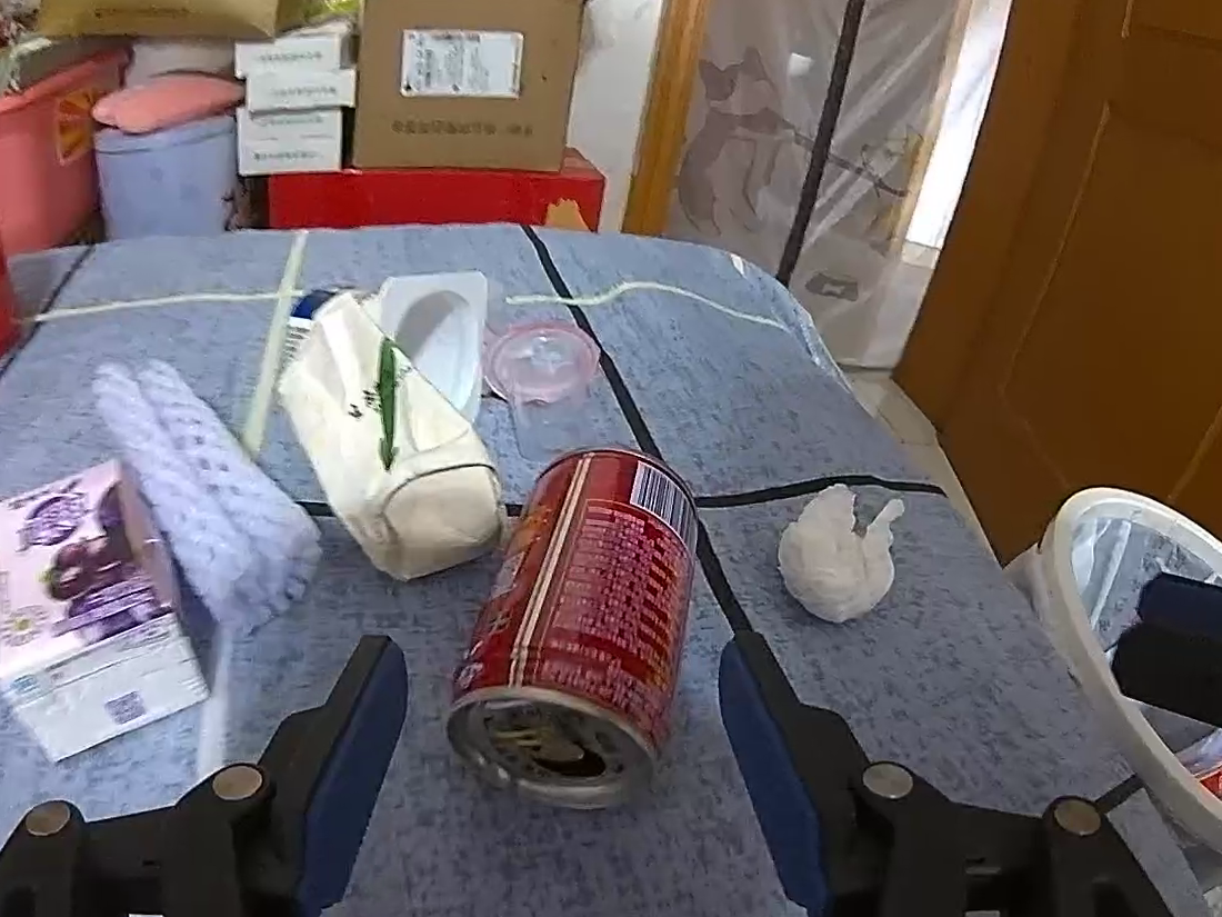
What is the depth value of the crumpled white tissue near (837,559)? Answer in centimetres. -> 20.2
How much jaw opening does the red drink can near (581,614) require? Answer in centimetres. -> 4.7
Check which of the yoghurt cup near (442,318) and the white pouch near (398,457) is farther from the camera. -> yoghurt cup
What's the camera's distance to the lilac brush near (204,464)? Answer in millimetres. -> 181
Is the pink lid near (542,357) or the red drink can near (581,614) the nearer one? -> red drink can
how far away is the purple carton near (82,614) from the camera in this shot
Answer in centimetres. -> 12.8
